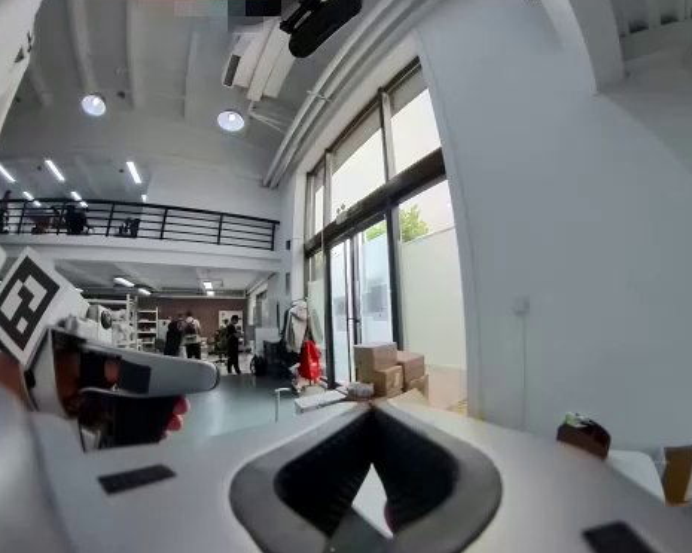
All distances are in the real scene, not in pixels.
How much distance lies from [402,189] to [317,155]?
10.253ft

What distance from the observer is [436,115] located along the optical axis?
1636 millimetres

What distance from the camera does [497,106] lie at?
1158 millimetres

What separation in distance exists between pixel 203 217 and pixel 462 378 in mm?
6180

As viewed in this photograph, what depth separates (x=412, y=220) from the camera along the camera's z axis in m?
2.28

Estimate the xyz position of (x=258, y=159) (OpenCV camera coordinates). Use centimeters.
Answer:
(-247.7, -325.8, 581.4)

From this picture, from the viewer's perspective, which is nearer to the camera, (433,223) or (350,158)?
(433,223)

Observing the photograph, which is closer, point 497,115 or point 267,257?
point 497,115

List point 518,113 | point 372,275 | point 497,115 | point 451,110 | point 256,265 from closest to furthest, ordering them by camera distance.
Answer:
1. point 518,113
2. point 497,115
3. point 451,110
4. point 372,275
5. point 256,265

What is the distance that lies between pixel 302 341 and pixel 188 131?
629.9 centimetres

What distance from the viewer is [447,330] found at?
180.4cm

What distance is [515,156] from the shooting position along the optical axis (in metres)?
1.08

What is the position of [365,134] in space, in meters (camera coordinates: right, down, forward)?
(0.274, -2.312, 3.339)

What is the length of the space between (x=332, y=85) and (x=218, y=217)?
403.5 centimetres

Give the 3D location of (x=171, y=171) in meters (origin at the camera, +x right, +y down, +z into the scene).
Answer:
(-4.555, -2.756, 4.911)

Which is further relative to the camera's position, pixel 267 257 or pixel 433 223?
pixel 267 257

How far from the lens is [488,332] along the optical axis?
46.55 inches

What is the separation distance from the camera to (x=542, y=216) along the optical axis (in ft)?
3.13

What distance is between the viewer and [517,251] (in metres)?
1.08

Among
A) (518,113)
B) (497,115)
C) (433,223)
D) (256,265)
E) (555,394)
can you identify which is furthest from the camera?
(256,265)

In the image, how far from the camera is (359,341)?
9.446ft

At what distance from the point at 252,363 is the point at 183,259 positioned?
2.88 meters

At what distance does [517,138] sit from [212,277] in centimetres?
673.6
